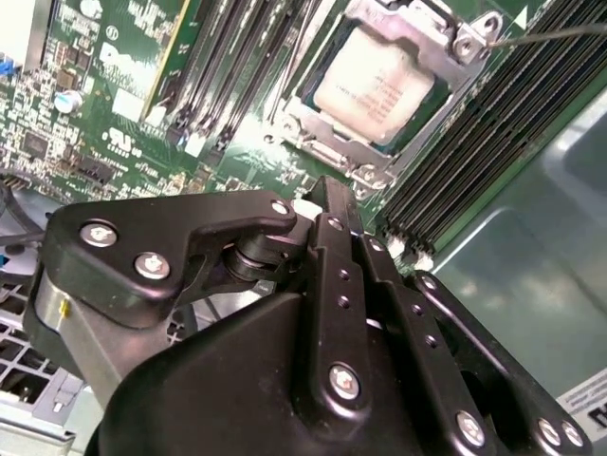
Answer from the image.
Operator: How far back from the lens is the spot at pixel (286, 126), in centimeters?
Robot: ~18.0cm.
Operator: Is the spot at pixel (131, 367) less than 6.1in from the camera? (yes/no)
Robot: Yes.
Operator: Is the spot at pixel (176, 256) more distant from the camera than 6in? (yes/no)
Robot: No.
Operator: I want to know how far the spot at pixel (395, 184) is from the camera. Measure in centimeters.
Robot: ~19.8cm.
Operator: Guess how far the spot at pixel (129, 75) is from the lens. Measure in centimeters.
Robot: ~17.4cm.
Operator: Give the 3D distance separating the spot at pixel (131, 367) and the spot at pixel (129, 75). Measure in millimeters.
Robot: ~153mm.
